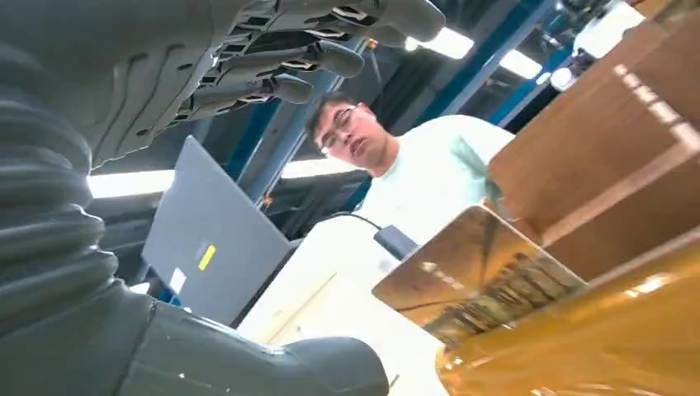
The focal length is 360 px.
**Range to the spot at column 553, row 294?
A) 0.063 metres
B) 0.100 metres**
B

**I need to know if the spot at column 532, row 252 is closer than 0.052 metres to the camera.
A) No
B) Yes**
A

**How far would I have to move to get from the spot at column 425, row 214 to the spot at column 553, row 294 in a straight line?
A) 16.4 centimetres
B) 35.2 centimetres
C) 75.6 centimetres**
C

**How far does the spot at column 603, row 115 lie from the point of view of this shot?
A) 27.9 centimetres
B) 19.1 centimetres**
B

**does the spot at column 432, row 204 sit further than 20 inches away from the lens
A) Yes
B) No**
A

